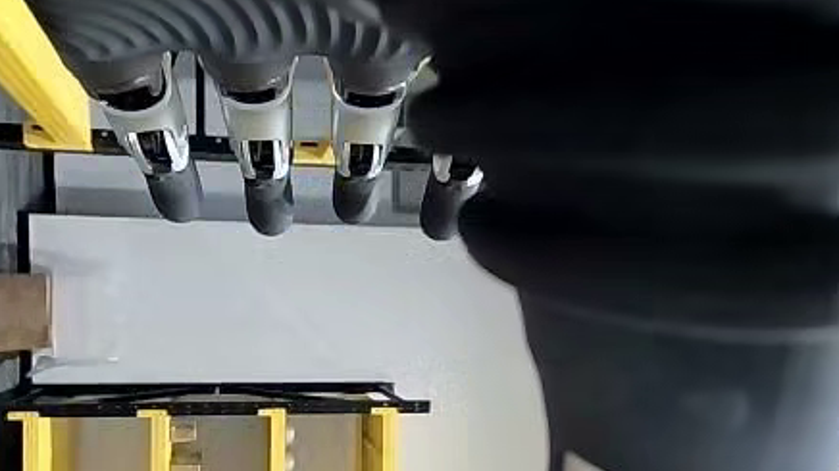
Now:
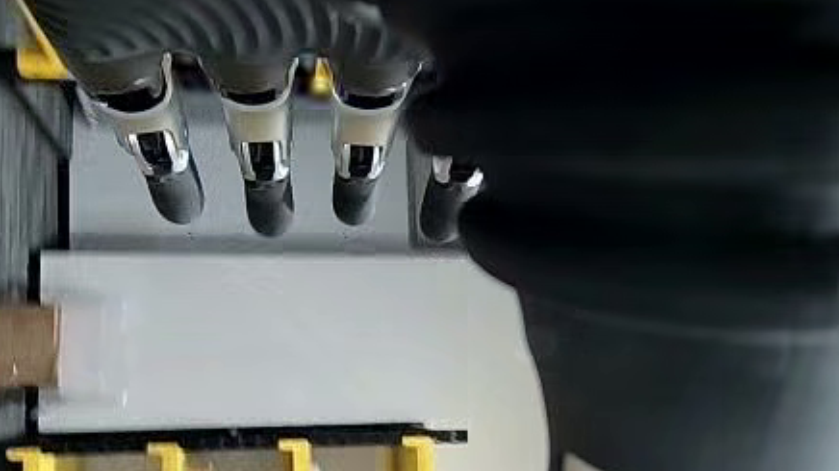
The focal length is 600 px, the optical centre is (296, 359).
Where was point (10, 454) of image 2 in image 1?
[10, 416]
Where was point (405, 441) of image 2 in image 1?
[372, 410]
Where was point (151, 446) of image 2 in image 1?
[140, 412]
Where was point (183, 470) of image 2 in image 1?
[170, 430]
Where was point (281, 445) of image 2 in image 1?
[261, 411]
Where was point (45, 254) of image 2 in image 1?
[33, 216]
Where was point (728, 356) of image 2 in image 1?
on the gripper
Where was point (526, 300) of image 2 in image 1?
on the gripper
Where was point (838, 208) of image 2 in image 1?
on the gripper
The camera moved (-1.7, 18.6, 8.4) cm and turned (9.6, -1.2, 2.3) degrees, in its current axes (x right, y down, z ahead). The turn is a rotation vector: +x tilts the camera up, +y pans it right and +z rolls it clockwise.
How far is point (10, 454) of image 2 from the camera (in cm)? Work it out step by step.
Same point in image 1: (10, 416)
Lens distortion: small
Without the rotation = (10, 416) rotated by (-9.6, 1.2, -2.3) degrees = (21, 531)
Disparity in y = 531 − 454 = 77 px
Pixels from centre = 531 − 359 = 172 px
Depth = (focal length × move down − pixels from centre × move ahead) ÷ disparity = (600 × 18.6 − 172 × 8.4) ÷ 77 = (11160 − 1444.8) ÷ 77 = 9715.2 ÷ 77 = 126.2 cm
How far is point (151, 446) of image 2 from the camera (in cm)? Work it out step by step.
Same point in image 1: (140, 412)
Lens distortion: small
Without the rotation = (140, 412) rotated by (-9.6, 1.2, -2.3) degrees = (153, 521)
Disparity in y = 521 − 446 = 75 px
Pixels from centre = 521 − 359 = 162 px
Depth = (focal length × move down − pixels from centre × move ahead) ÷ disparity = (600 × 18.6 − 162 × 8.4) ÷ 75 = (11160 − 1360.8) ÷ 75 = 9799.2 ÷ 75 = 130.7 cm
